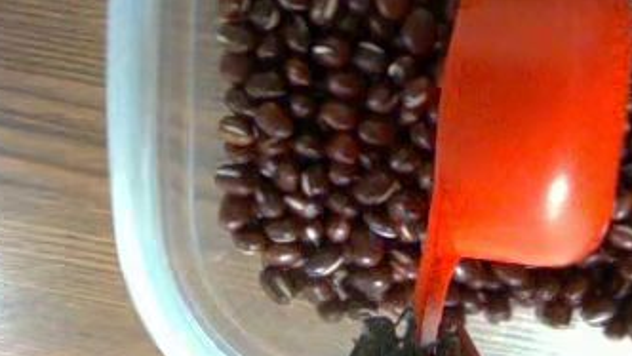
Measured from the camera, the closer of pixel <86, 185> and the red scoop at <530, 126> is the red scoop at <530, 126>.
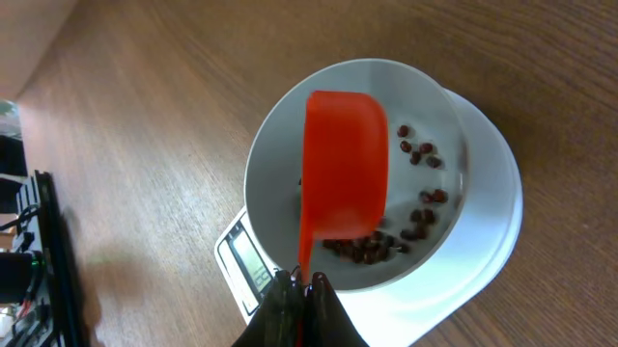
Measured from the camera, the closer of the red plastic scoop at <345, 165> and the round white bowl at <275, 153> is the red plastic scoop.
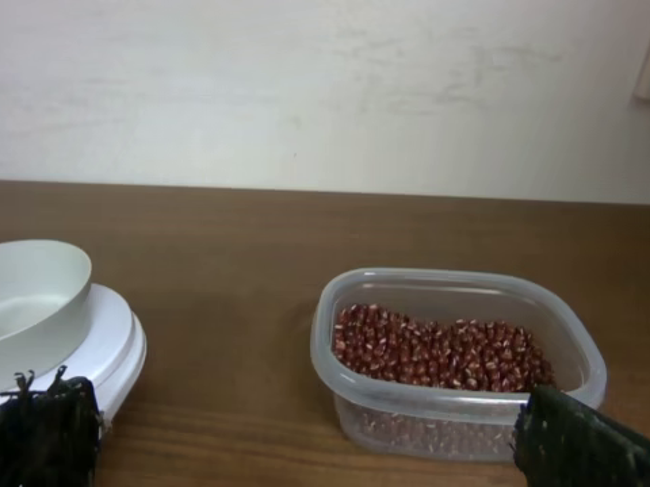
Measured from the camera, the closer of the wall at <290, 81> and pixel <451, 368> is pixel <451, 368>.
